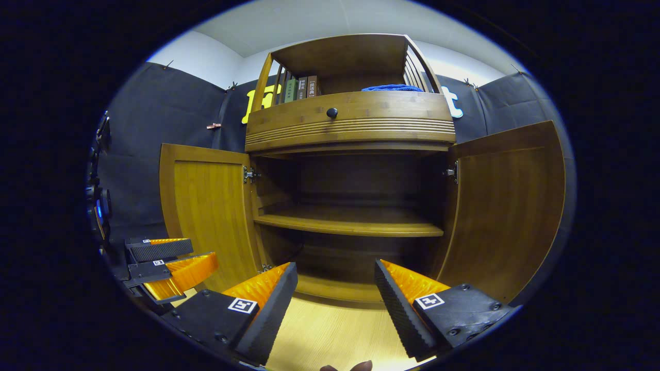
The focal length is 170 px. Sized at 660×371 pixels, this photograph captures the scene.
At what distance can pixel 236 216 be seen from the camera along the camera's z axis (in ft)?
1.268

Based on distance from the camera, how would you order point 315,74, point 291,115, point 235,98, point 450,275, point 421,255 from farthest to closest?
point 235,98 > point 315,74 > point 421,255 > point 291,115 > point 450,275

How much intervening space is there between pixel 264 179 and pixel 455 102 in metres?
1.211

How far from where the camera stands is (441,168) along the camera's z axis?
0.365 meters

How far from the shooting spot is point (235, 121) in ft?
2.905

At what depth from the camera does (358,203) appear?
0.702 m

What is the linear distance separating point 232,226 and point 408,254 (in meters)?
0.759

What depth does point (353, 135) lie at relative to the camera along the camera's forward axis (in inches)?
13.78

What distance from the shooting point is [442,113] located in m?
0.283

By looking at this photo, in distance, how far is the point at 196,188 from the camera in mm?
263

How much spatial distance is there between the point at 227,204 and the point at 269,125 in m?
0.261

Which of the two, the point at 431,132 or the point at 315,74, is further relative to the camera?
the point at 315,74

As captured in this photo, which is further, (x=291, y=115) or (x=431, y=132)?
(x=291, y=115)

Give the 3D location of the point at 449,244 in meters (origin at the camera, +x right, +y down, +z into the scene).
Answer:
(0.274, 0.144, 0.290)

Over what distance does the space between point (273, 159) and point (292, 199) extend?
0.736 feet

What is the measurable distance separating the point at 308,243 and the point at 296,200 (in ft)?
0.946

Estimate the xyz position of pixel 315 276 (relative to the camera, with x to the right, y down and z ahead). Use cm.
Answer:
(-6.2, 40.2, 58.7)

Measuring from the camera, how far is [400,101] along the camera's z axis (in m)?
0.311

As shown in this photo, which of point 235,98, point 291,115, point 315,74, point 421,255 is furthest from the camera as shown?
point 235,98

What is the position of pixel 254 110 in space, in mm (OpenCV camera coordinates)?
(-247, -293, 439)

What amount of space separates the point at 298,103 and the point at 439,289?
0.483 metres

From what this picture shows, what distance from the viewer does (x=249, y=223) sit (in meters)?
0.436

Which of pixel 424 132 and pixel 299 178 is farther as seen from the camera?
pixel 299 178
